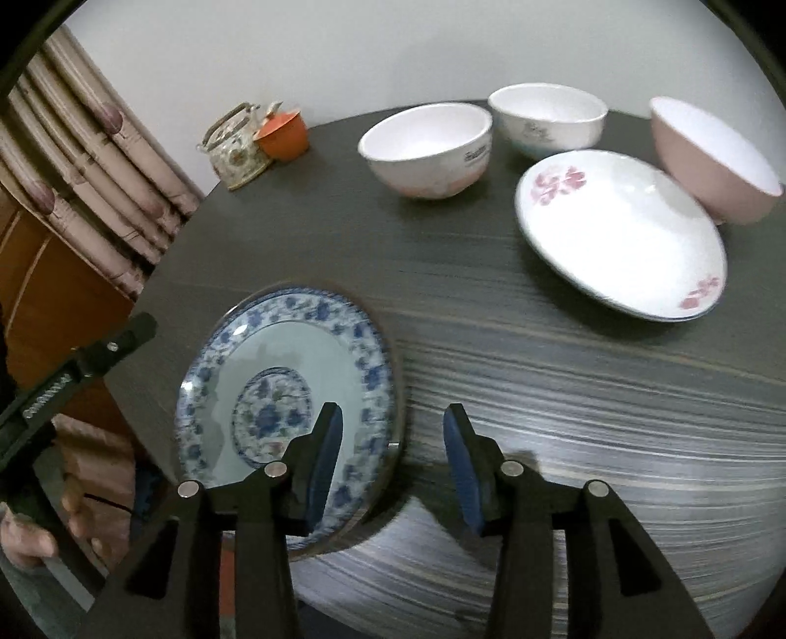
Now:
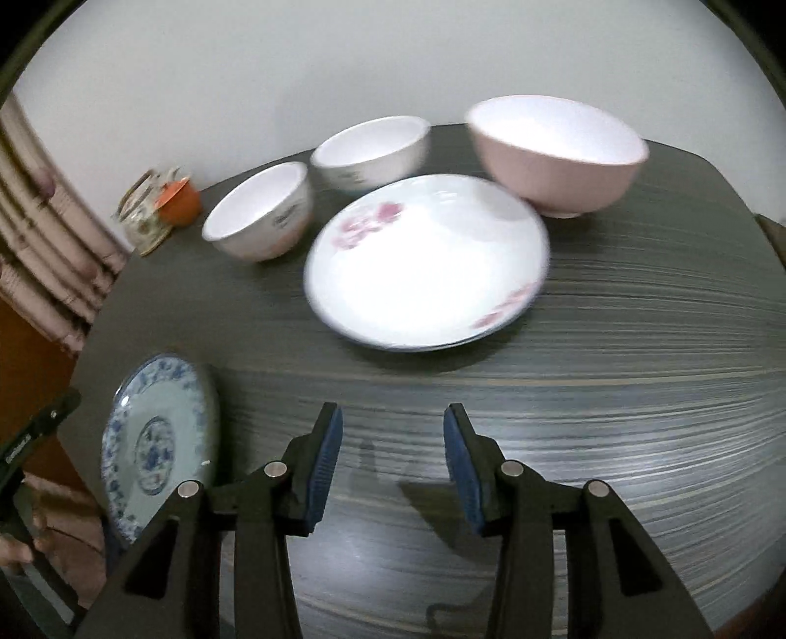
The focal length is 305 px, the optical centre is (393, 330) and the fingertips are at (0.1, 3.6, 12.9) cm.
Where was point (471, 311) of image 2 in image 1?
[670, 292]
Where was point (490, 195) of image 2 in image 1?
[668, 186]
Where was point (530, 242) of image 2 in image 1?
[709, 240]
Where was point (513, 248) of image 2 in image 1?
[694, 241]
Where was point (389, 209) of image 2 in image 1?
[575, 175]
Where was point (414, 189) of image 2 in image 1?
[598, 162]
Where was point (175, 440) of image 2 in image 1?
[313, 399]
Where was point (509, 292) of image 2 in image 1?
[698, 282]
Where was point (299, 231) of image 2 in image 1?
[479, 175]
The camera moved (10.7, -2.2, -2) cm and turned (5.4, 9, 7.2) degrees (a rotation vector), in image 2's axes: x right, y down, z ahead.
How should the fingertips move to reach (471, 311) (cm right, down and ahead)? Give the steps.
Match in image 1: (670, 292)
Lens distortion: too large to triangulate
Depth by eye: about 18.8 cm
Right of the camera: about 5.0 cm
Down from the camera: about -1.2 cm
From the fingertips = (right, down, depth) - fingertips = (5.0, -1.2, 18.8) - (0.1, 3.6, 12.9) = (4.9, -4.8, 5.9) cm
Between the fingers? no
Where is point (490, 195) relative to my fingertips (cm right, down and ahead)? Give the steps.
Match in image 1: (668, 186)
Lens distortion: too large to triangulate
Depth by eye: about 21.8 cm
Right of the camera: about 7.8 cm
Down from the camera: about -10.8 cm
From the fingertips = (right, down, depth) - fingertips = (7.8, -10.8, 21.8) - (0.1, 3.6, 12.9) = (7.7, -14.4, 8.9) cm
Between the fingers? no
